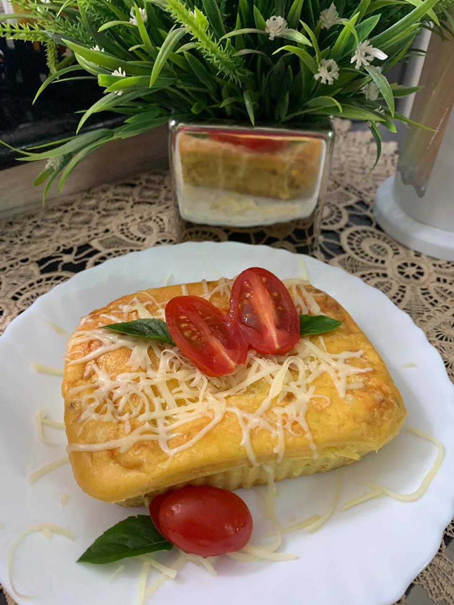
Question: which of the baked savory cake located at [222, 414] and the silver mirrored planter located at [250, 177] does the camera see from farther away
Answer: silver mirrored planter

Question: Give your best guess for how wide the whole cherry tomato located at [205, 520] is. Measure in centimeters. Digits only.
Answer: 2.8

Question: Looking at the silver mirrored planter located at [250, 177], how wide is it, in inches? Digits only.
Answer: 3.4

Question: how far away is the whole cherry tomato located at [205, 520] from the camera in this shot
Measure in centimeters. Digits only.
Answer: 31.2

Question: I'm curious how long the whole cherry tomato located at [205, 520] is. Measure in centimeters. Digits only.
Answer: 4.2

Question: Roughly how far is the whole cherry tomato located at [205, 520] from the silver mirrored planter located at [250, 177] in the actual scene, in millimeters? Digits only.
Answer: 197

